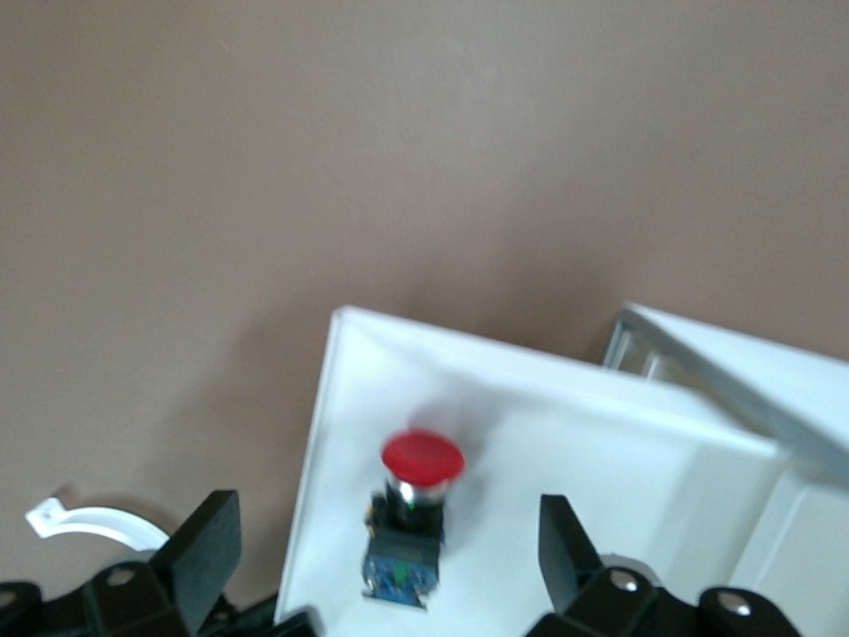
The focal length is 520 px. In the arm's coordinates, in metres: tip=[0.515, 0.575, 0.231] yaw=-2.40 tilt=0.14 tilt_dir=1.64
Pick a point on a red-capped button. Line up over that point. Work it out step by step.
Red-capped button: at (422, 458)
Going straight down, the gripper lands at: (419, 405)
Gap right in the image ≈ 0.003 m
Gap up in the image ≈ -0.020 m
Image right, in the arm's axes = (cos(yaw), sin(yaw)) = (cos(-2.40), sin(-2.40)) = (-0.737, -0.675)
Image up, in the arm's axes = (-sin(yaw), cos(yaw)) = (0.675, -0.737)
Move = gap right × image right + gap up × image up = 0.003 × (-0.737, -0.675) + (-0.020) × (0.675, -0.737) = (-0.016, 0.013) m
New position = tip + move = (0.515, 0.575) + (-0.016, 0.013) = (0.499, 0.588) m
Distance to move = √((-0.016)² + 0.013²) = 0.021 m
Lined up before moving (within 0.02 m)? 0.021 ≥ 0.02, so no
